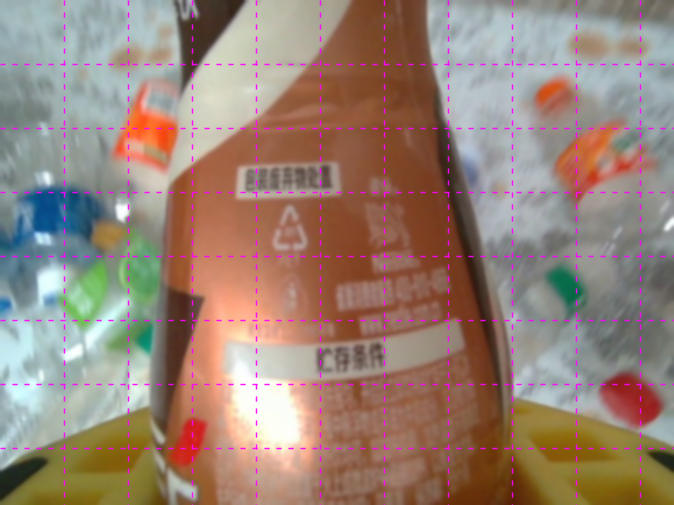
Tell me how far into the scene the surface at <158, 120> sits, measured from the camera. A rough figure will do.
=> Approx. 35 cm.
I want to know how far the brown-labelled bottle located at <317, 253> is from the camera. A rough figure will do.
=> Approx. 6 cm.
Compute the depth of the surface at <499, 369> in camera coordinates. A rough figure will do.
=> Approx. 7 cm.
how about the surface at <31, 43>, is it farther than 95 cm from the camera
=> Nope.
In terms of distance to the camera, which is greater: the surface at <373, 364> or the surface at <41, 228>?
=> The surface at <41, 228>.
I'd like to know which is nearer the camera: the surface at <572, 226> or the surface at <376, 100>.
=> The surface at <376, 100>.
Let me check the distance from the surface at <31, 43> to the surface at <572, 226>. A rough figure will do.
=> Approx. 63 cm.
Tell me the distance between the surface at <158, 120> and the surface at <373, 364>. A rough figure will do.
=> Approx. 36 cm.
